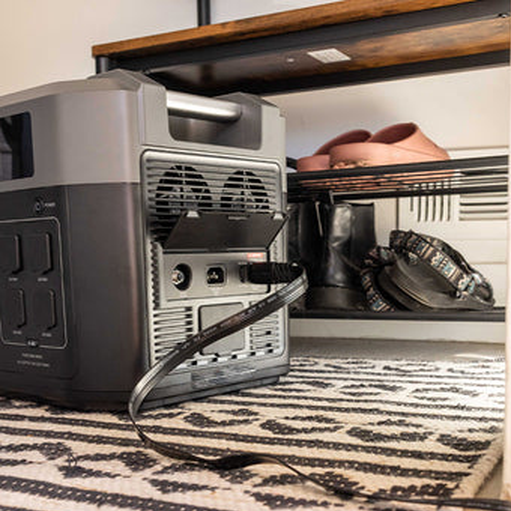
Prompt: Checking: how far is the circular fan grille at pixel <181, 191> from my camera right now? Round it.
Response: 4 feet

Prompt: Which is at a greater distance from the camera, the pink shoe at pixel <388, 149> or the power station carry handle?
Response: the pink shoe

